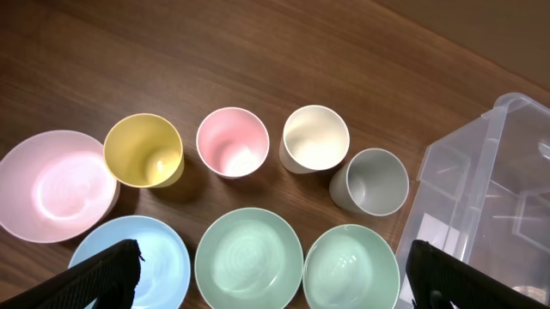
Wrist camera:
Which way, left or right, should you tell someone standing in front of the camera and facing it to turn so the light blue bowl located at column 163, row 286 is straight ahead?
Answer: right
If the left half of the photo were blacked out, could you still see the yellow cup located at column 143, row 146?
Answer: no
